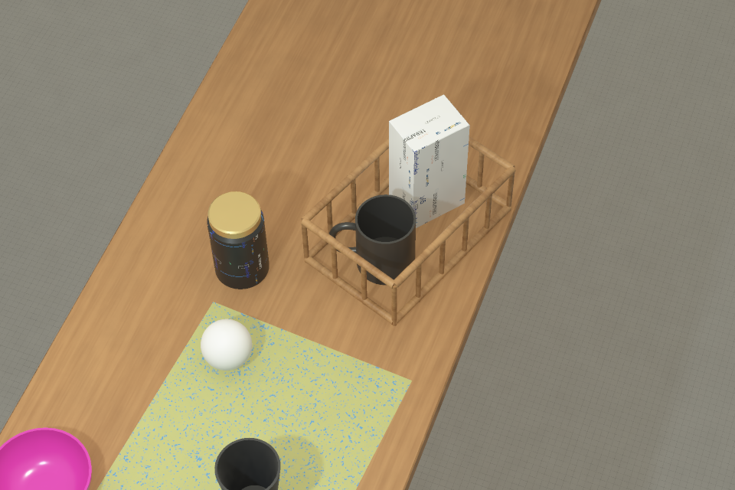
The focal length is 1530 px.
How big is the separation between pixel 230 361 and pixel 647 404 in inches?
45.80

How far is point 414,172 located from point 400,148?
36 mm

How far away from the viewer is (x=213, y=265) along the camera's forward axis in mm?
2102

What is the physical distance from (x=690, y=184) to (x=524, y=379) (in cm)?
59.2

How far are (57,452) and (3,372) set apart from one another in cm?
106.2

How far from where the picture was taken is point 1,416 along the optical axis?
2.884m

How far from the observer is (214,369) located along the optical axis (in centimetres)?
200.7

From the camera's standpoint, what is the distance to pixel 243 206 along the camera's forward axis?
1993mm

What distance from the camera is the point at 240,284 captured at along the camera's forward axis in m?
2.062

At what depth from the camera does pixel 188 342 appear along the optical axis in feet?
6.664

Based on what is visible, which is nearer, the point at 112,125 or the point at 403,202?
the point at 403,202

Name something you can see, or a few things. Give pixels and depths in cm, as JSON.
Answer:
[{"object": "mug", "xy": [383, 227], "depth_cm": 210.1}, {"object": "box", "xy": [429, 158], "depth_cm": 201.9}]

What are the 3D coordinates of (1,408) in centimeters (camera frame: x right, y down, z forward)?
(-68.9, 30.8, 289.4)

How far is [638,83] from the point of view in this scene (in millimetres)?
3334

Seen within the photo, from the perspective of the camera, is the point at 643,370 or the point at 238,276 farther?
the point at 643,370

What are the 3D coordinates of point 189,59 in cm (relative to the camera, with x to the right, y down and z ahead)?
(-39.3, -41.0, 339.0)

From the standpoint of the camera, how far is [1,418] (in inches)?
113.48

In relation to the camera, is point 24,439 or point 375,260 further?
point 375,260
